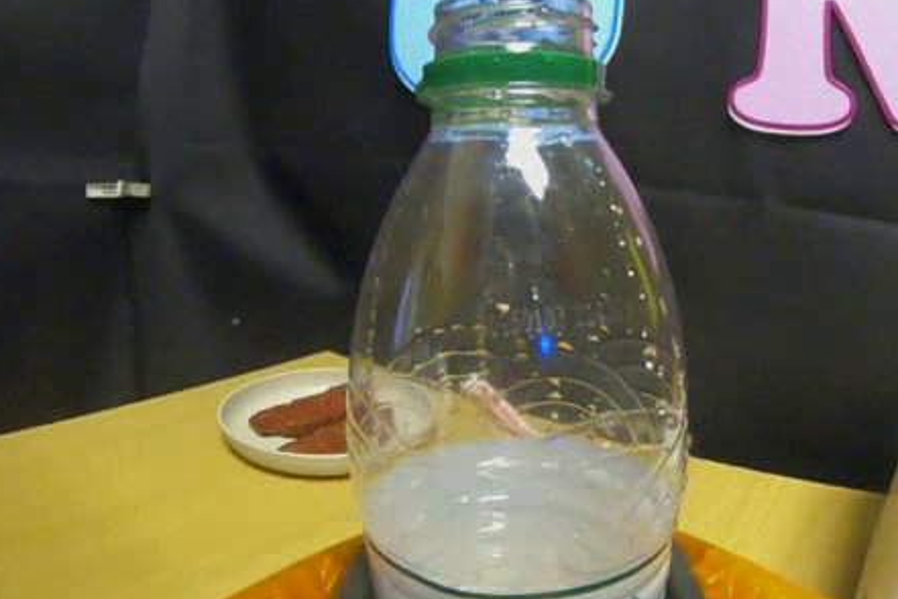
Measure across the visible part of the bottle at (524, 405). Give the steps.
True size ≈ 5.5 cm
Endpoints: (349, 405), (685, 405)
Apparent size = 685 - 349 = 336 px
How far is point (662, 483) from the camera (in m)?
0.104
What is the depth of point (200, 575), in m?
0.335
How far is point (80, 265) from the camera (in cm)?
87.5
